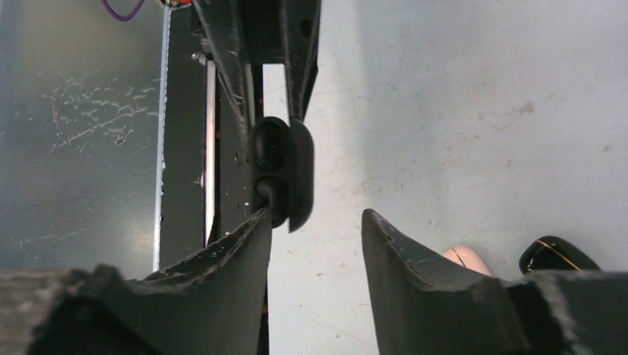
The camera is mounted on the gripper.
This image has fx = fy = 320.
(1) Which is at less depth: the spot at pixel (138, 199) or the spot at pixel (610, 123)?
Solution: spot at pixel (610, 123)
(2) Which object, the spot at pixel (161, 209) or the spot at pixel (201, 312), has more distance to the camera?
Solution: spot at pixel (161, 209)
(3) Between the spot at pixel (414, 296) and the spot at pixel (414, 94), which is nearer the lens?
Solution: spot at pixel (414, 296)
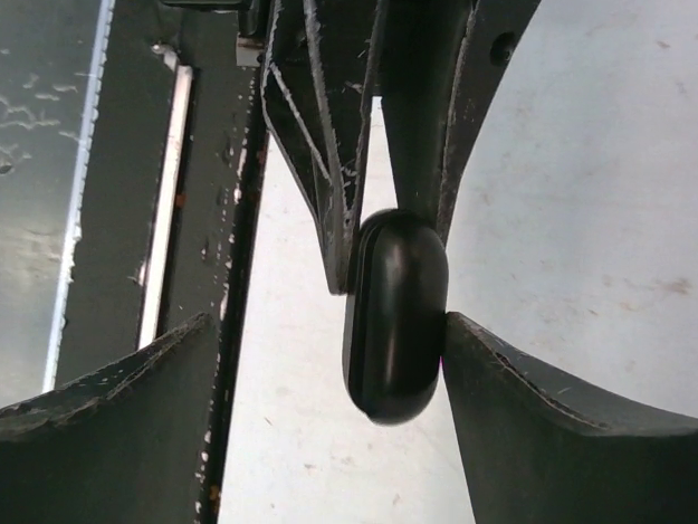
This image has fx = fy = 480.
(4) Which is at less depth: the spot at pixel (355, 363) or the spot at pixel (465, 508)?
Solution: spot at pixel (355, 363)
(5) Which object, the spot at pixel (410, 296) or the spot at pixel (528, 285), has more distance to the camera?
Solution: spot at pixel (528, 285)
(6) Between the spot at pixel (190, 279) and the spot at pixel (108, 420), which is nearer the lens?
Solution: spot at pixel (108, 420)
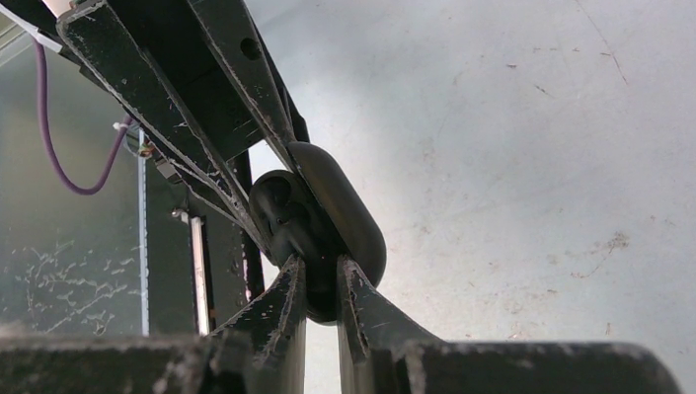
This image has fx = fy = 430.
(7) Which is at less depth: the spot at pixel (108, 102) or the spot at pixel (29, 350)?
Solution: spot at pixel (29, 350)
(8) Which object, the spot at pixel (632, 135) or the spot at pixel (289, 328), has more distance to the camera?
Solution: spot at pixel (632, 135)
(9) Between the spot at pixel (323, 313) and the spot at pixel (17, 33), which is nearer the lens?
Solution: spot at pixel (323, 313)
